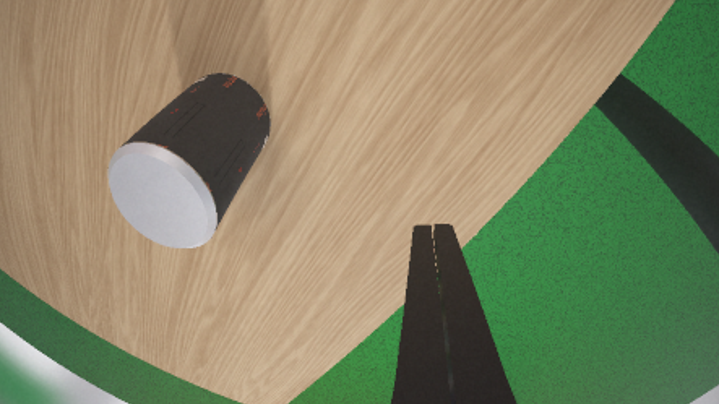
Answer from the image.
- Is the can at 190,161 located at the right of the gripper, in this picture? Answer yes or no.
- No.
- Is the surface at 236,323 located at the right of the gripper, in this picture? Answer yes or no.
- No.
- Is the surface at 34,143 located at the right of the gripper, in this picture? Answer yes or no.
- No.
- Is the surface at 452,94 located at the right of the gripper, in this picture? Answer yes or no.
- Yes.
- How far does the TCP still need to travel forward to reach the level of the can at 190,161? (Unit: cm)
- 5.3 centimeters.
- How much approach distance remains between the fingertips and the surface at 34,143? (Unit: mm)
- 165 millimeters.
